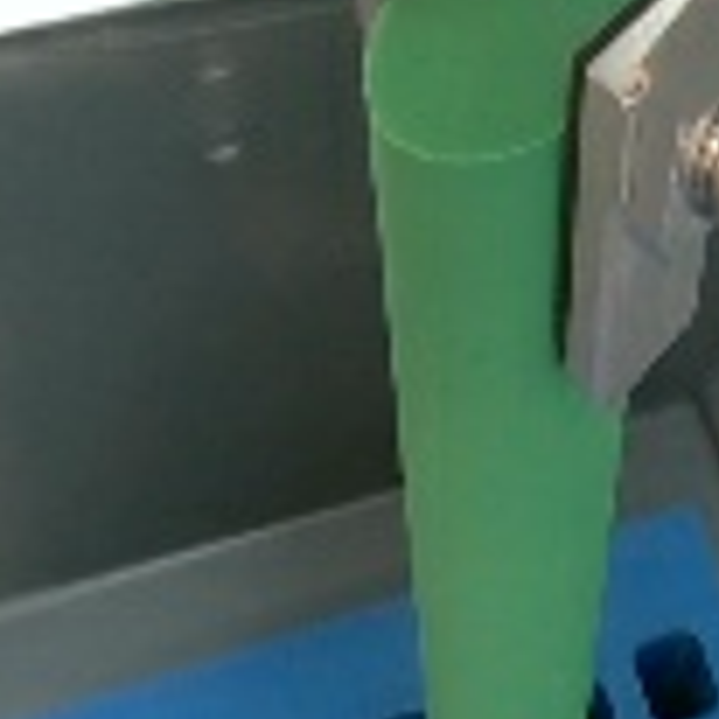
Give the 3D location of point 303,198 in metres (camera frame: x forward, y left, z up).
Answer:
(0.356, 0.017, 0.038)

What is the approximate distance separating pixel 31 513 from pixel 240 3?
14.9cm

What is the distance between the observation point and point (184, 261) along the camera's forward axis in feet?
1.166

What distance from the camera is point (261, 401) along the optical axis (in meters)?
0.384

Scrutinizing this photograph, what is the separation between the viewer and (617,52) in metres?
0.116

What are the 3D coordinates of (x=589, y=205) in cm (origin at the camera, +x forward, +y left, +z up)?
(12.0, -2.6, 1.3)

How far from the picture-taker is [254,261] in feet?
1.185

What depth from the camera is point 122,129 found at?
13.09 inches

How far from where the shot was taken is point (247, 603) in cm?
39.1

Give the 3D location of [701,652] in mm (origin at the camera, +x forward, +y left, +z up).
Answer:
(329, -107, -69)

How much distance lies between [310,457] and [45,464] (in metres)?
0.090

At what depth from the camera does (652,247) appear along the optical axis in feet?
0.398

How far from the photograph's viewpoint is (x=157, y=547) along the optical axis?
0.397 meters

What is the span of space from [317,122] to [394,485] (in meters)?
0.116

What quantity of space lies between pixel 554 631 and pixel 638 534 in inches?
6.84

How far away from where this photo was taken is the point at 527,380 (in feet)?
0.465

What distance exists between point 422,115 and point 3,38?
0.224m

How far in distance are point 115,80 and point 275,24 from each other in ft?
0.156
